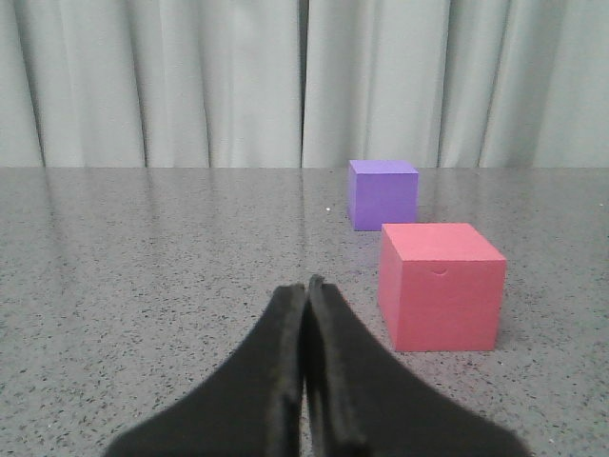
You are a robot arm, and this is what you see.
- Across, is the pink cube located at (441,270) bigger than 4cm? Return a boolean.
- true
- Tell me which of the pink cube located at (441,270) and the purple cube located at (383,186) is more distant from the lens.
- the purple cube
